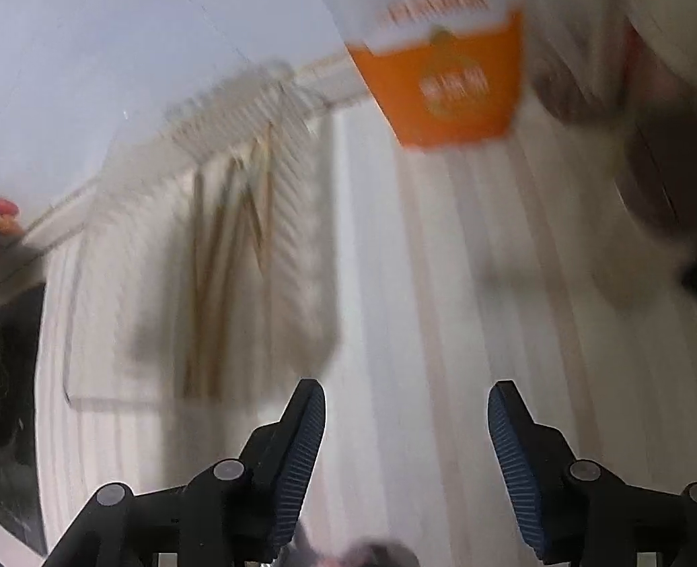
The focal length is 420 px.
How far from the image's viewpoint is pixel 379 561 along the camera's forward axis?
0.707 ft

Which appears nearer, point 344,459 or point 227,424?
point 344,459

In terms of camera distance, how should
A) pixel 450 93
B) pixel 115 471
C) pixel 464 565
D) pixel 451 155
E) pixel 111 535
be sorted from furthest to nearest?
1. pixel 115 471
2. pixel 451 155
3. pixel 450 93
4. pixel 464 565
5. pixel 111 535

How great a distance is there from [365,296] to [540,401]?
13.1cm

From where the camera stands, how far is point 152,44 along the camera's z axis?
265 mm

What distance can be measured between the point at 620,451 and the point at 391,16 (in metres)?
0.274

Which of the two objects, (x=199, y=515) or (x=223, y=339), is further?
(x=223, y=339)

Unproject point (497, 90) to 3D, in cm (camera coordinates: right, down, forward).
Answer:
(9.2, -12.4, 23.3)

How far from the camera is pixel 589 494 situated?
62 millimetres

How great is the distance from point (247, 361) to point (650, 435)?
0.896 ft

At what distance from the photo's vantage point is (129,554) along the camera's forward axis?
5.7cm

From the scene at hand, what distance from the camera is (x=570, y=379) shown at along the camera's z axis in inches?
8.16

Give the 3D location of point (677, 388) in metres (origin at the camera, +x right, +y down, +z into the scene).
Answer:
(0.185, 0.061, 0.177)

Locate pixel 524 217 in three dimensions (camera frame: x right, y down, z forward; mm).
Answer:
(113, -43, 250)

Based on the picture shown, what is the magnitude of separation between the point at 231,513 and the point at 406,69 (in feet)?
0.782

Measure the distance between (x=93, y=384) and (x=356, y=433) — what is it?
0.307 metres

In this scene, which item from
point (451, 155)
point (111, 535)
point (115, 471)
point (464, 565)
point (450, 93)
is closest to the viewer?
point (111, 535)

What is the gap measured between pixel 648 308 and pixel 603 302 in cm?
2.9

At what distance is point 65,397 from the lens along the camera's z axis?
0.395 metres

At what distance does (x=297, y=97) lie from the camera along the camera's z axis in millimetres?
331

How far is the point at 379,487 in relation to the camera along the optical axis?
0.232 m

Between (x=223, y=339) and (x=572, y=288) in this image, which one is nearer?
(x=572, y=288)

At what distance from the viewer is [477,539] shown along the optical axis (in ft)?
0.650
